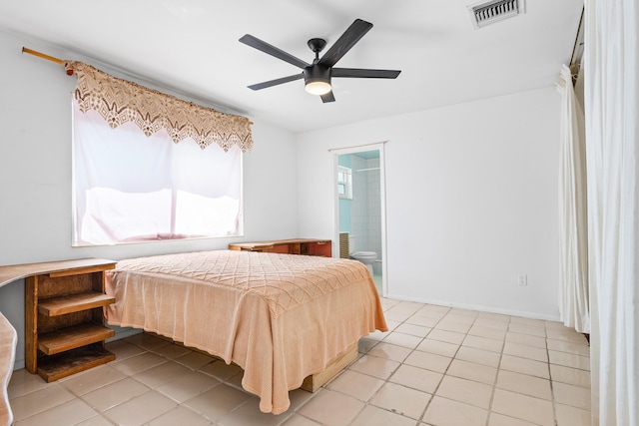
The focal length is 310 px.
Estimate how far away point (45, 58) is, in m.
2.412
